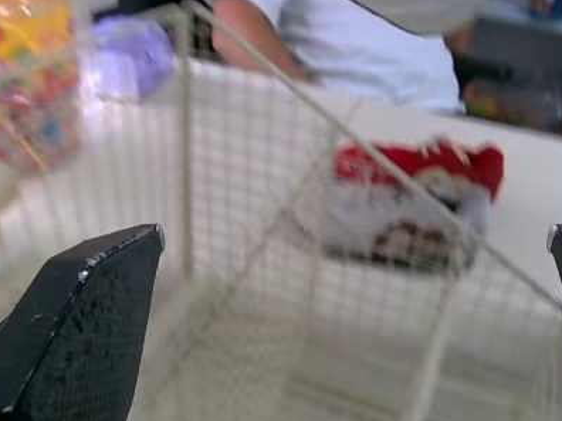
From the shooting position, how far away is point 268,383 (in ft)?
1.077

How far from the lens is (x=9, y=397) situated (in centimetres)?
5.7

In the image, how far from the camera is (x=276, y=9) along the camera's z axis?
97.0 centimetres

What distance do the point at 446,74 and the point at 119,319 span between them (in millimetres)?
1023

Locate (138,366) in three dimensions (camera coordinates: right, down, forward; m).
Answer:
(-0.022, 0.024, 0.089)

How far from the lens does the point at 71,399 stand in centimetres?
6.6

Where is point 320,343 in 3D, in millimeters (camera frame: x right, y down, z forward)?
(25, 83, 353)

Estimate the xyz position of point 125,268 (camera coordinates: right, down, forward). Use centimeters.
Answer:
(-2.3, 0.9, 8.4)

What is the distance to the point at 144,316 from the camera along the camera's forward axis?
92 millimetres

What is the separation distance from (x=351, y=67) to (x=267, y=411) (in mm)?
778

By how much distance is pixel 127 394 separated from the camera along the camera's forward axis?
0.272 feet

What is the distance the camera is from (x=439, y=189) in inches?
17.41

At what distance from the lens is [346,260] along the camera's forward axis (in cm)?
41.6

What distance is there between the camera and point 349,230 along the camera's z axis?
0.412 m
